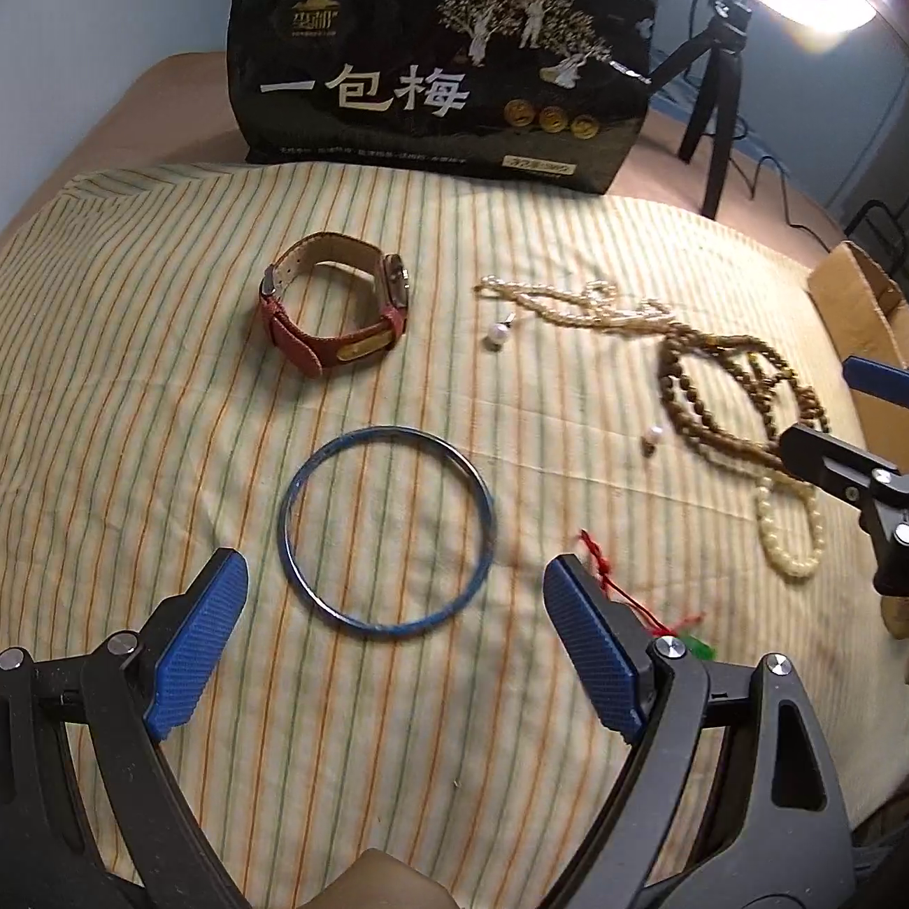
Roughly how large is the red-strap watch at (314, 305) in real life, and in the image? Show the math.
Real size ~ 5.6 cm
Edge pixels: (265, 325), (405, 269)
Size in pixels = sqrt((405 - 265)**2 + (325 - 269)**2) = 151 px
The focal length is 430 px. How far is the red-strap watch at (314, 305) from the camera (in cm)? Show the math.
Distance from the camera = focal length * real size / size in pixels = 430 * 5.6 / 151 = 15.9 cm
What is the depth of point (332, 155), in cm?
21.1
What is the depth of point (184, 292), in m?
0.171
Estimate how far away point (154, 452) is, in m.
0.144
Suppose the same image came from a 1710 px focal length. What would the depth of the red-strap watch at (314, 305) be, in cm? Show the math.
Distance from the camera = focal length * real size / size in pixels = 1710 * 5.6 / 151 = 63.4 cm
